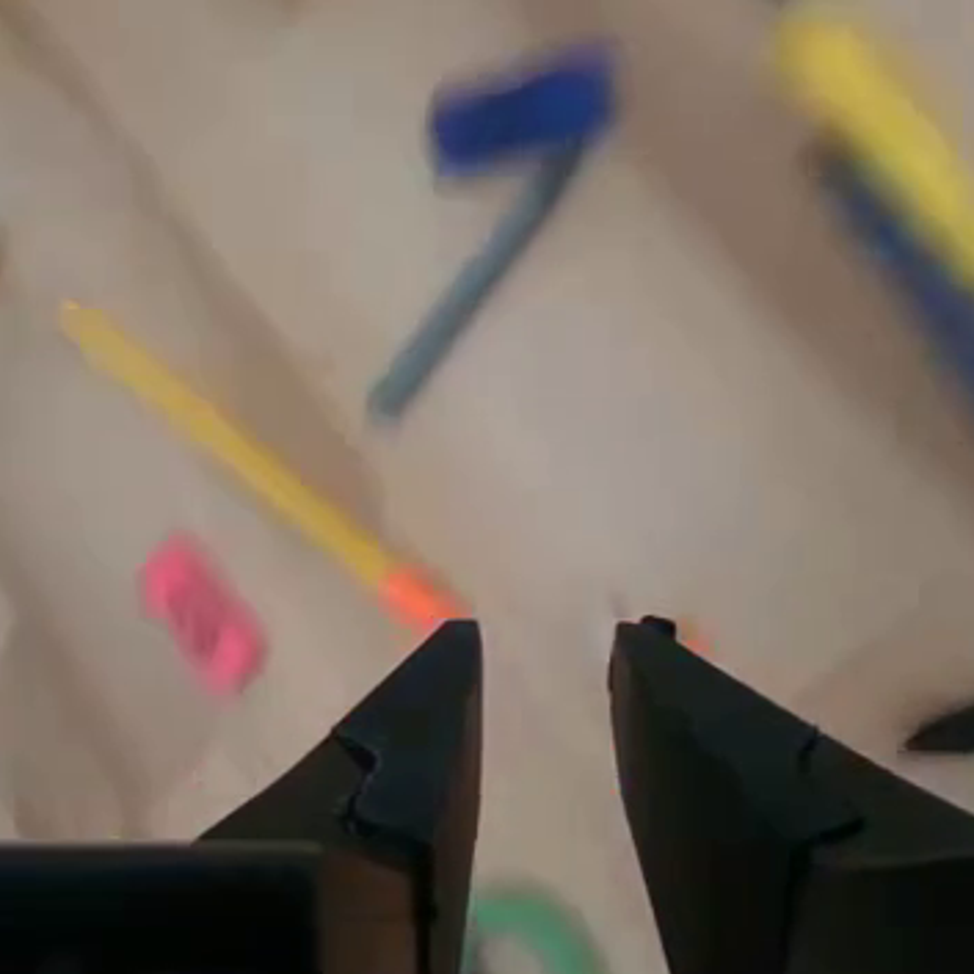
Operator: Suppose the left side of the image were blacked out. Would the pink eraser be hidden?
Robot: Yes.
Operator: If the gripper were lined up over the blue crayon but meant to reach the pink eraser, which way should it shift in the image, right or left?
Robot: Left.
